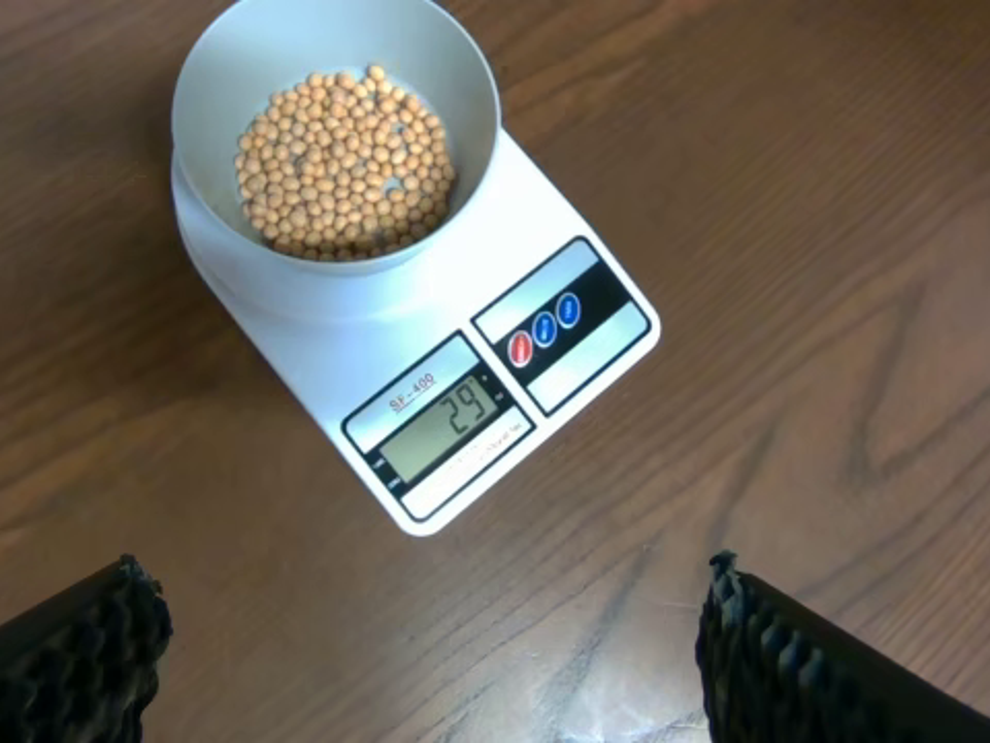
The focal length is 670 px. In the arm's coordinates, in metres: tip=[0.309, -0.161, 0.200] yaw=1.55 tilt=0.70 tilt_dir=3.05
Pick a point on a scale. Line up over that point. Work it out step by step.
Scale: at (444, 347)
Where the gripper would land: (405, 559)
Gap right in the picture ≈ 0.015 m
Gap up in the picture ≈ 0.090 m
Picture right, in the arm's axes = (cos(yaw), sin(yaw)) = (cos(1.55), sin(1.55)) = (0.021, 1.000)
Picture up, in the arm's axes = (-sin(yaw), cos(yaw)) = (-1.000, 0.021)
Move = gap right × picture right + gap up × picture up = 0.015 × (0.021, 1.000) + 0.090 × (-1.000, 0.021) = (-0.090, 0.017) m
New position = tip + move = (0.309, -0.161) + (-0.090, 0.017) = (0.219, -0.144) m
Distance to move = √((-0.090)² + 0.017²) = 0.092 m
Already lined up (within 0.02 m)? 0.092 ≥ 0.02, so no
